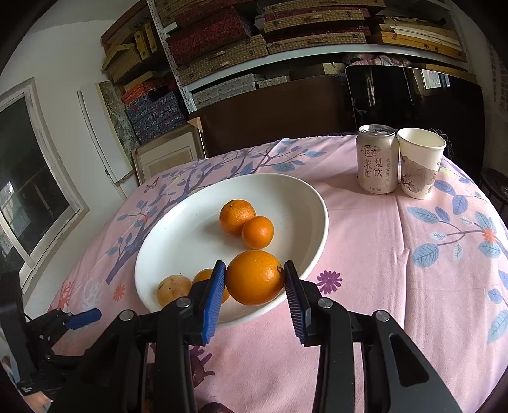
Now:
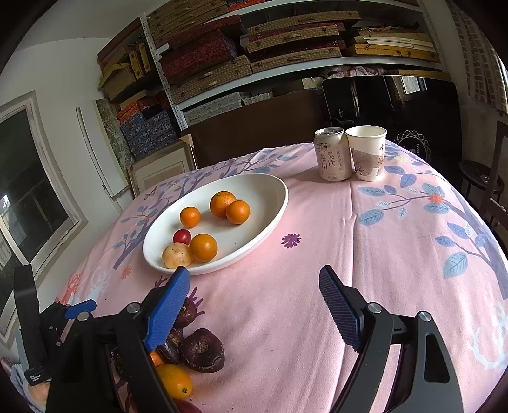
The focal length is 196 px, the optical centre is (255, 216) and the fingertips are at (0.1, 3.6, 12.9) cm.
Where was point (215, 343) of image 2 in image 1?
out of view
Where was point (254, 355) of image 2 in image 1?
out of view
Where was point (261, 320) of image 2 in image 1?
[289, 394]
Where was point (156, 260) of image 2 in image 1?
[151, 290]
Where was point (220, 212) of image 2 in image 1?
[234, 230]
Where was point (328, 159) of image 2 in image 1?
[374, 166]
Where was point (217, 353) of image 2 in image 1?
out of view
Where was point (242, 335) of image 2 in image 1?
[263, 409]
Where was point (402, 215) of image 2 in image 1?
[458, 256]
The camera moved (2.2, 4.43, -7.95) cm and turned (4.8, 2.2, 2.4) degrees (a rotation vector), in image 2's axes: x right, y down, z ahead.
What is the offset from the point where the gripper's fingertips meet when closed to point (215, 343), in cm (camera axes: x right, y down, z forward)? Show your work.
Same point in image 1: out of view, so can't triangulate
Depth ≈ 14.8 cm
Right of the camera ≈ -3.6 cm
Down from the camera ≈ 11.5 cm
Offset = (right, down, depth) − fingertips = (-3.6, 11.5, 14.8) − (0.1, 3.6, 12.9) = (-3.7, 7.9, 1.9) cm
If I closed now, would that point be between the fingertips? no
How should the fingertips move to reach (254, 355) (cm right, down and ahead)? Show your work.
Same point in image 1: out of view, so can't triangulate
Depth ≈ 14.2 cm
Right of the camera ≈ -0.1 cm
Down from the camera ≈ 12.4 cm
Offset = (right, down, depth) − fingertips = (-0.1, 12.4, 14.2) − (0.1, 3.6, 12.9) = (-0.2, 8.8, 1.3) cm
If I closed now, would that point be between the fingertips? no
